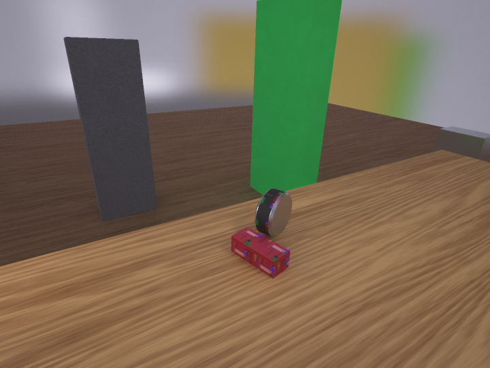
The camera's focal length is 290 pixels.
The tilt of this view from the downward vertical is 65 degrees.
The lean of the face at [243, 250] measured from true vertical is 0 degrees.
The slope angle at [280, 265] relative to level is 90 degrees.
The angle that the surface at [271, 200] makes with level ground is 32 degrees.
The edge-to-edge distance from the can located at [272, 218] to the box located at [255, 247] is 1.6 cm.
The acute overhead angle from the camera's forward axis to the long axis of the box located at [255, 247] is 46 degrees.
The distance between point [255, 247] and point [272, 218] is 6.4 cm.
